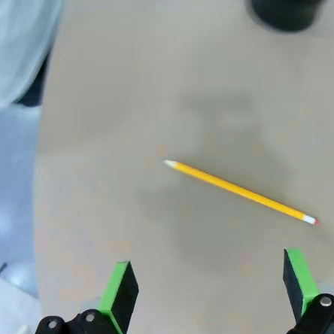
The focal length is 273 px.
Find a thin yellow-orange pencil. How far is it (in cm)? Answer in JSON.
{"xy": [240, 193], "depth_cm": 29.4}
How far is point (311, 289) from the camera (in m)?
0.10
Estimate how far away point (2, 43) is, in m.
0.30
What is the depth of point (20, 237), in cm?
152.7
